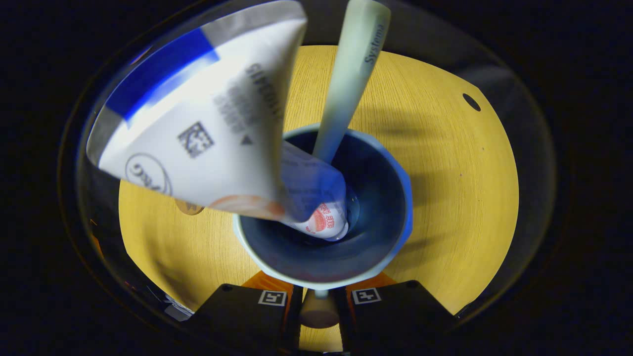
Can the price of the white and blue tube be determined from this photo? No, the price of the tube cannot be determined from this photo.
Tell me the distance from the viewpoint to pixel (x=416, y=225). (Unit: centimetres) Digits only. 14.3
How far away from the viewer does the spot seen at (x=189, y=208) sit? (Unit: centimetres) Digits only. 16.4
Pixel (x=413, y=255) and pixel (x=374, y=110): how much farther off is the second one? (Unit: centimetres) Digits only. 3.6
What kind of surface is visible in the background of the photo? The background is a light yellowish surface that resembles wood grain.
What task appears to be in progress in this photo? The gripper appears to be handling a cup that holds toiletry items, including a tube.
